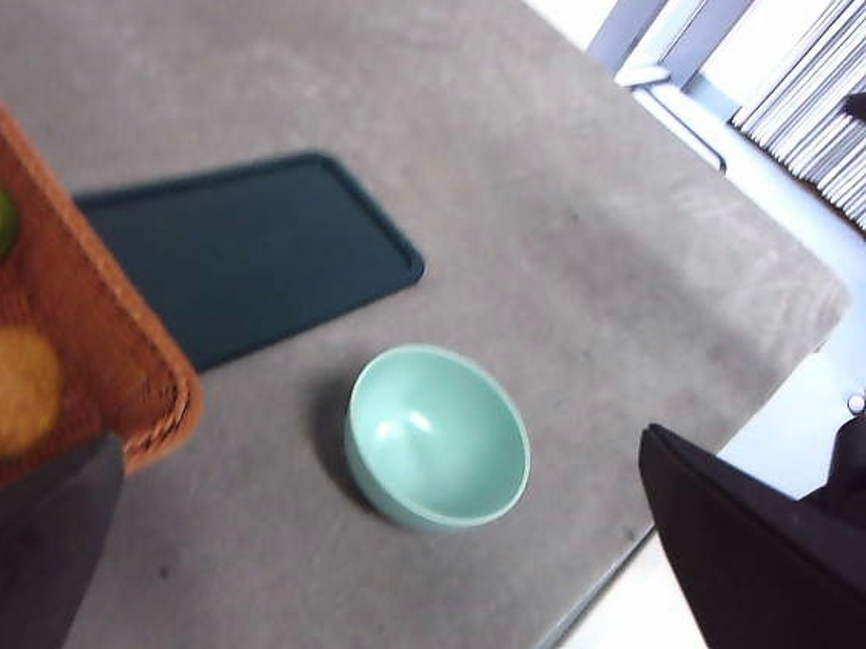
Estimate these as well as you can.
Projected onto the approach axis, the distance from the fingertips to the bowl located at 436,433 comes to 30.8 cm.
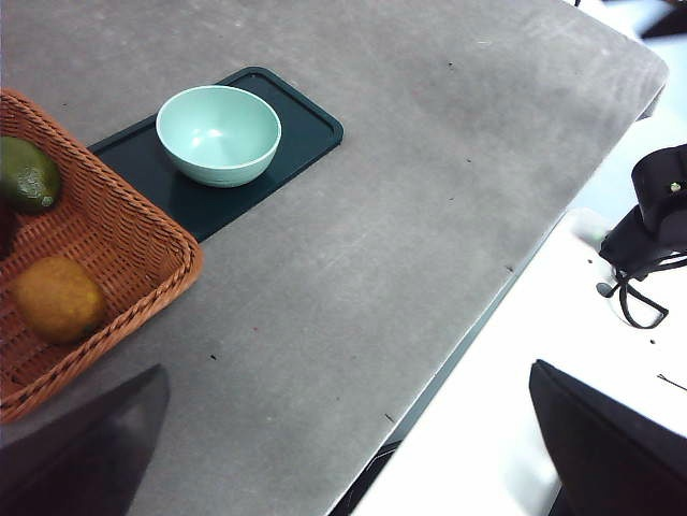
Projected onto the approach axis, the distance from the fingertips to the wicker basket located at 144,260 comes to 29.9 cm.
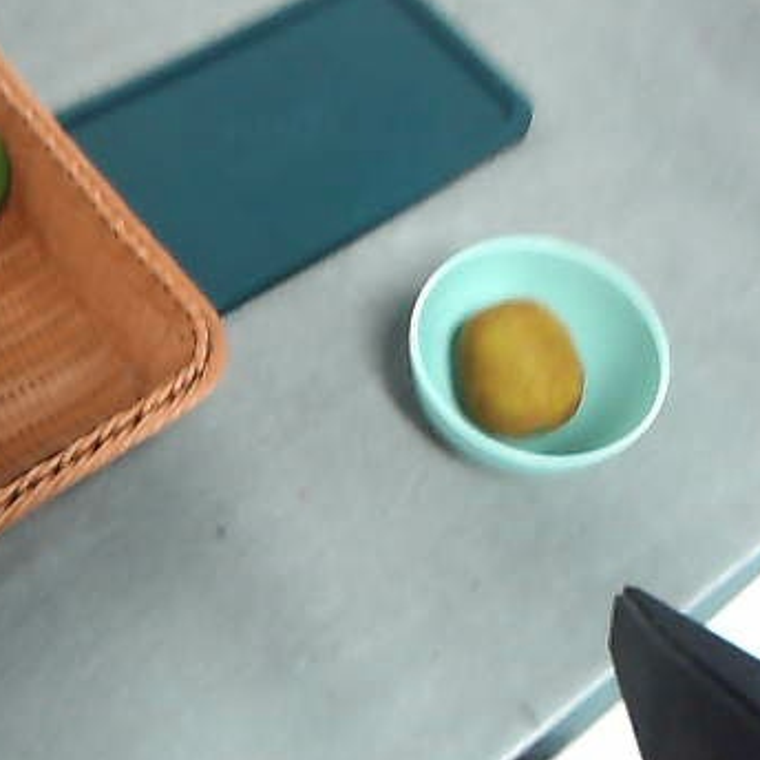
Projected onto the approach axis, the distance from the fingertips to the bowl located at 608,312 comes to 37.9 cm.
